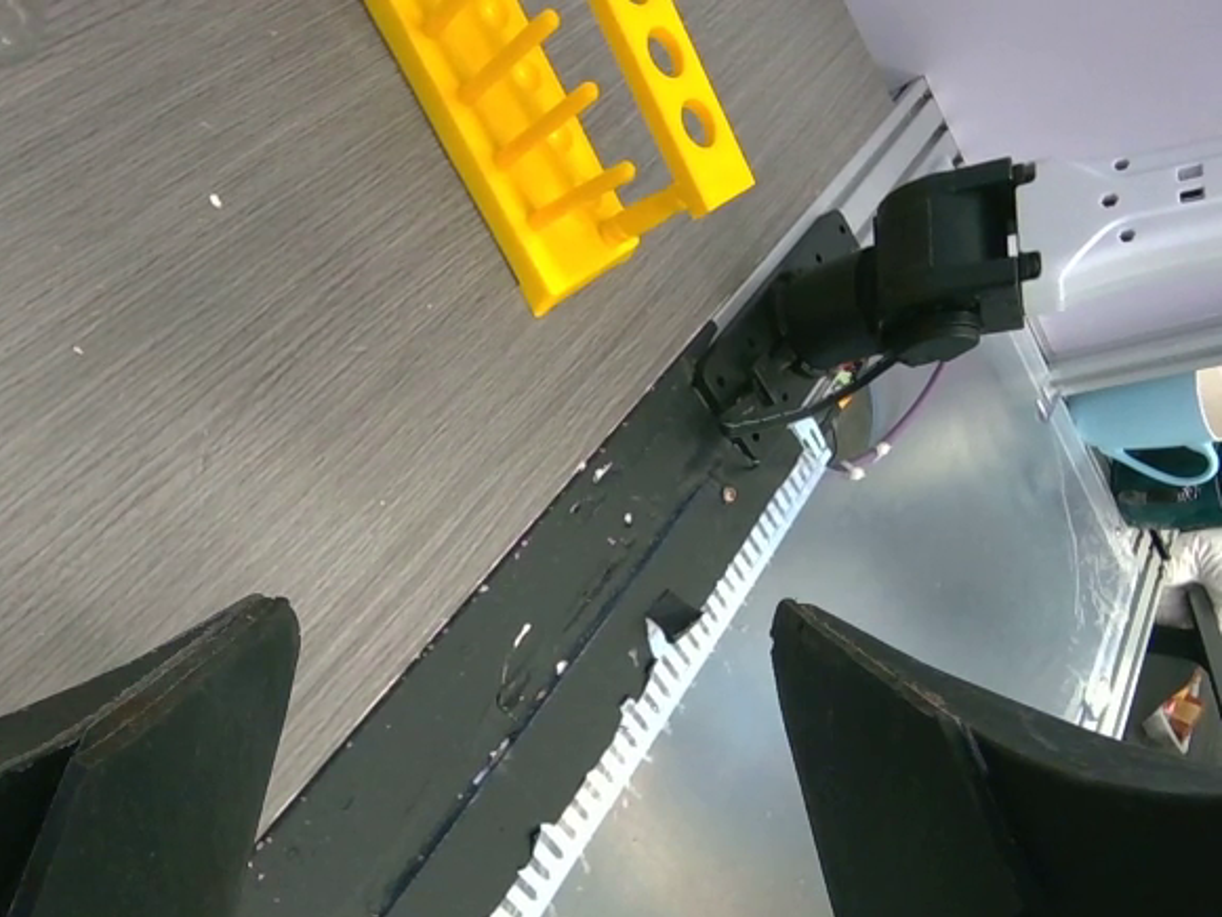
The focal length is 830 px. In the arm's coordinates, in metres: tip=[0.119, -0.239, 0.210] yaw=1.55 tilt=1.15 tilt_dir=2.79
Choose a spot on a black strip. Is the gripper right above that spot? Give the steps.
Black strip: at (383, 863)
Where the gripper would land: (229, 629)
Error right in the image: about 0.066 m
Error up in the image: about -0.094 m
Image right, in the arm's axes = (cos(yaw), sin(yaw)) = (cos(1.55), sin(1.55)) = (0.021, 1.000)
Image up, in the arm's axes = (-sin(yaw), cos(yaw)) = (-1.000, 0.021)
Move = error right * image right + error up * image up = 0.066 * (0.021, 1.000) + (-0.094) * (-1.000, 0.021) = (0.095, 0.064) m
Target = tip + move = (0.119, -0.239) + (0.095, 0.064) = (0.214, -0.175) m
Distance to move = sqrt(0.095^2 + 0.064^2) = 0.115 m
Lined up (within 0.02 m)? 0.115 >= 0.02, so no
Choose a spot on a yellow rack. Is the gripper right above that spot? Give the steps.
Yellow rack: at (472, 57)
Where the gripper would land: (229, 629)
Error right in the image: about 0.088 m
Error up in the image: about 0.264 m
Image right, in the arm's axes = (cos(yaw), sin(yaw)) = (cos(1.55), sin(1.55)) = (0.021, 1.000)
Image up, in the arm's axes = (-sin(yaw), cos(yaw)) = (-1.000, 0.021)
Move = error right * image right + error up * image up = 0.088 * (0.021, 1.000) + 0.264 * (-1.000, 0.021) = (-0.262, 0.094) m
Target = tip + move = (0.119, -0.239) + (-0.262, 0.094) = (-0.143, -0.145) m
Distance to move = sqrt((-0.262)^2 + 0.094^2) = 0.278 m
Lined up (within 0.02 m)? 0.278 >= 0.02, so no
